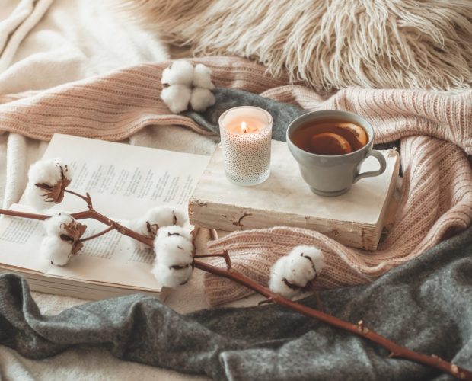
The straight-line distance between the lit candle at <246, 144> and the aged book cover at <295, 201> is 7.7 centimeters.
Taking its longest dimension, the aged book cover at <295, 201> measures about 20.3 centimeters.
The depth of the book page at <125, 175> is 116.5 centimeters.
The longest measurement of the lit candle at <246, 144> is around 8.2 centimeters.
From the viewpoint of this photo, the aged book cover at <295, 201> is 106.6 centimeters away.
